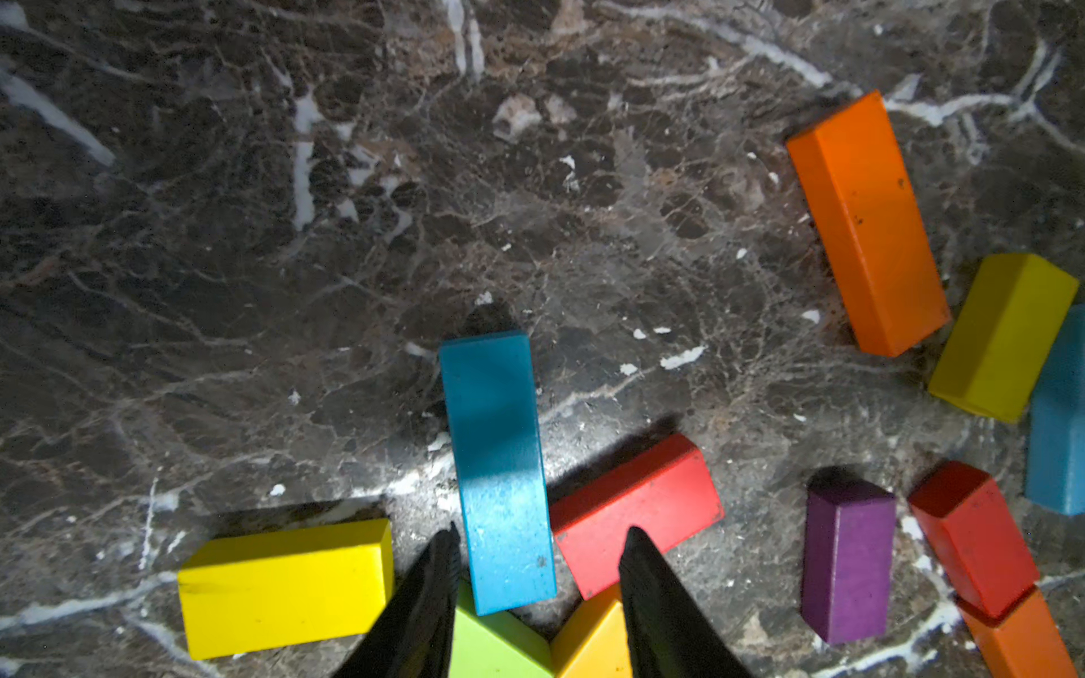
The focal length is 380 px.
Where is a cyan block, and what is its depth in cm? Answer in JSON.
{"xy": [487, 377], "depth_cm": 12.4}
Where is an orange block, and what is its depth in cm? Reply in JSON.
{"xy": [845, 153], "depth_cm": 13.4}
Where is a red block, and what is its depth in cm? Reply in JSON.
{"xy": [657, 492], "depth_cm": 13.7}
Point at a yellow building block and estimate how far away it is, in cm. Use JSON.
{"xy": [981, 370], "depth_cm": 15.3}
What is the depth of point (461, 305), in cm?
13.4
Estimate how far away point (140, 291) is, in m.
0.12
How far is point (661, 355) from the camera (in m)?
0.15
